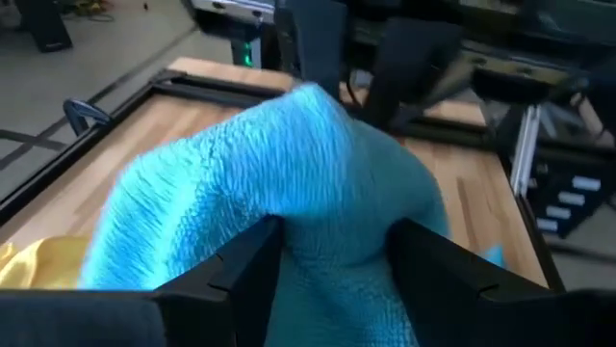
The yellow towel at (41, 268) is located 39.7 cm from the end effector's fingertips.
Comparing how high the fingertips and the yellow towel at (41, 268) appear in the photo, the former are higher.
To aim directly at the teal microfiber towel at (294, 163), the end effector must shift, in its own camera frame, up.
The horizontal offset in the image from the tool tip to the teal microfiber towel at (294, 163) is 1.5 cm left.
